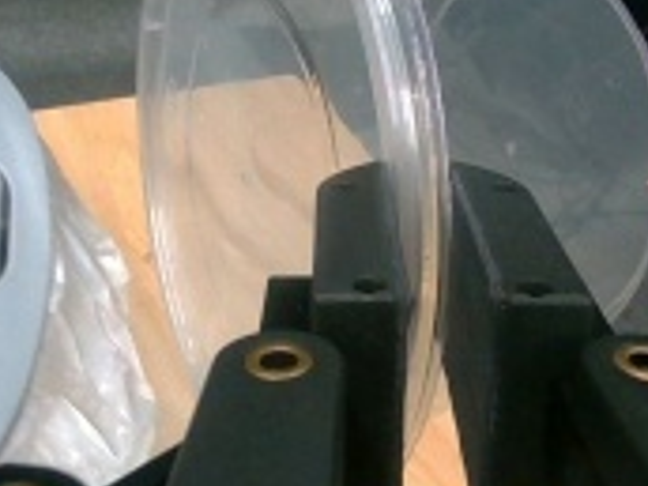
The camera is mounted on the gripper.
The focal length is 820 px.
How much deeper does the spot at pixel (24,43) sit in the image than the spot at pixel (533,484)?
49.5 inches
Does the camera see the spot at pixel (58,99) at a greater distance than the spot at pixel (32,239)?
yep
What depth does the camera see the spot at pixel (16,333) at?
7.3 inches
